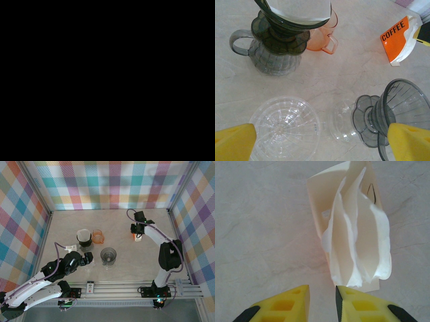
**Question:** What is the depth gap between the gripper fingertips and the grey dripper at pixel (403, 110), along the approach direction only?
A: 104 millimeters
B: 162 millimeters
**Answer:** A

